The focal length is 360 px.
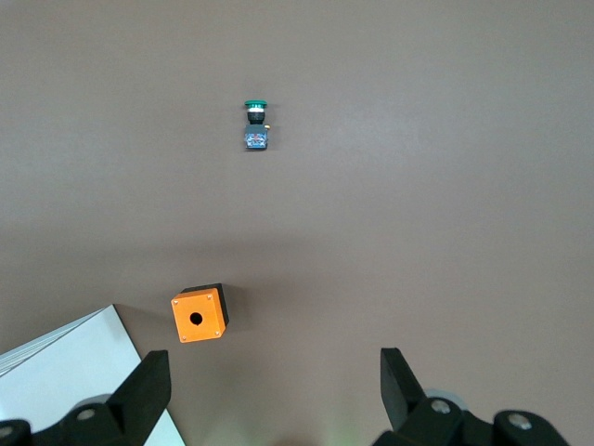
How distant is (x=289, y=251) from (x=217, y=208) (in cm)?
14.9

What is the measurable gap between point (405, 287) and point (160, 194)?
471 millimetres

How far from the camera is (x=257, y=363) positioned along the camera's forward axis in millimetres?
679

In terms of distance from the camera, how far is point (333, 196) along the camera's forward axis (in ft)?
2.066

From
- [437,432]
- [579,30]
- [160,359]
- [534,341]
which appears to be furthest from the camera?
[534,341]

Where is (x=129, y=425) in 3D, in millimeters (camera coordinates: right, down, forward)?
(-55, 65, 116)

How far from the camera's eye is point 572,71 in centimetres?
58.4

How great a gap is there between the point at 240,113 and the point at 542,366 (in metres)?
0.713

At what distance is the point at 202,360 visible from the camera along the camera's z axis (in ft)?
2.239

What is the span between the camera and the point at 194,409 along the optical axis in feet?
2.289

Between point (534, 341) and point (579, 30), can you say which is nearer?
point (579, 30)

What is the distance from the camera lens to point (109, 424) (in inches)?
3.91

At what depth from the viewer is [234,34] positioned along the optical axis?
599 millimetres

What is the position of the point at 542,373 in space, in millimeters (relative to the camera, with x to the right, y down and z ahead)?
(451, 277, 659)

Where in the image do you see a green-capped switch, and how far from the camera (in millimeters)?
(255, 125), 593 millimeters

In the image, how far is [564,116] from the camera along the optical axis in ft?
1.950

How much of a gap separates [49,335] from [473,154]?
0.797 m

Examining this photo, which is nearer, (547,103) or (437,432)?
(437,432)
